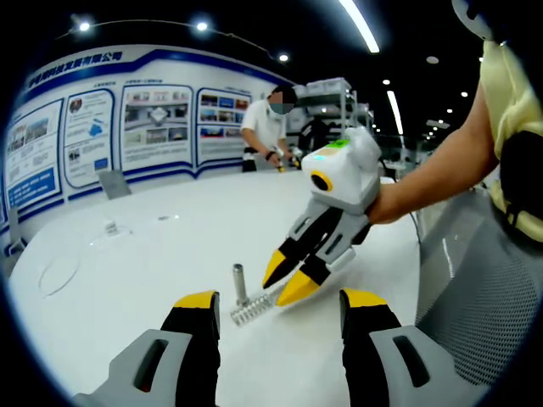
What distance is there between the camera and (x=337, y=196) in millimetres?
174

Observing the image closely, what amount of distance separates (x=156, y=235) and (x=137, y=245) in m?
0.06

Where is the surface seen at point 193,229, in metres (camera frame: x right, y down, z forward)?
(-0.197, 0.050, 0.396)

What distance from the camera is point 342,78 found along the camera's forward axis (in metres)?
1.79

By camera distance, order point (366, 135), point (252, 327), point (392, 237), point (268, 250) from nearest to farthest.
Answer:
point (366, 135)
point (252, 327)
point (268, 250)
point (392, 237)

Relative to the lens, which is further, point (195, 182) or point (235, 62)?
point (235, 62)

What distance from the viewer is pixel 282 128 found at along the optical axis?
1.47 meters

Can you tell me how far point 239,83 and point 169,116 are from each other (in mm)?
1230

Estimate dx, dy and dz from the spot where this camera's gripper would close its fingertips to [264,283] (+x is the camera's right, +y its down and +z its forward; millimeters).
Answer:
(-18, 30, 83)

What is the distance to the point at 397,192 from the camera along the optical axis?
188 millimetres

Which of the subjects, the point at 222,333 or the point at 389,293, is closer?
the point at 222,333

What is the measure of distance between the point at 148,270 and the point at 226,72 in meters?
2.79

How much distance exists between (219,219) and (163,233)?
0.15 m

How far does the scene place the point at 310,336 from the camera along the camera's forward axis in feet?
0.50

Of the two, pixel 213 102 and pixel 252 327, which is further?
pixel 213 102

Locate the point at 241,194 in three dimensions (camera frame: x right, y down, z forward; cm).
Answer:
(-14.0, -5.6, 71.1)

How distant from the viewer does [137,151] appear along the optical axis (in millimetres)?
1510

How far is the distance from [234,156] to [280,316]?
8.722ft

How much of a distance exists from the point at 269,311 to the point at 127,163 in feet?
7.16

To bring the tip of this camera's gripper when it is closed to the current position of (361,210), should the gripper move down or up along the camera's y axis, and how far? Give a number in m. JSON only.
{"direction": "up", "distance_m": 0.056}

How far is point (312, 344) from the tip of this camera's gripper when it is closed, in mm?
90

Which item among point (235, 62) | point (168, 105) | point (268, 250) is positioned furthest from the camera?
point (235, 62)

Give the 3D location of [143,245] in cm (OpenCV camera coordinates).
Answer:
(-28.5, 8.0, 30.5)

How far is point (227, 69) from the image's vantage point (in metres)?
2.00

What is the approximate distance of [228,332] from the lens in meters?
0.15

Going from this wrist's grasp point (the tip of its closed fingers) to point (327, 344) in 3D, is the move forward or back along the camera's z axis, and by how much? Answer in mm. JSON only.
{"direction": "forward", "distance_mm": 23}

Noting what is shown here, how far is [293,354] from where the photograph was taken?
131 mm
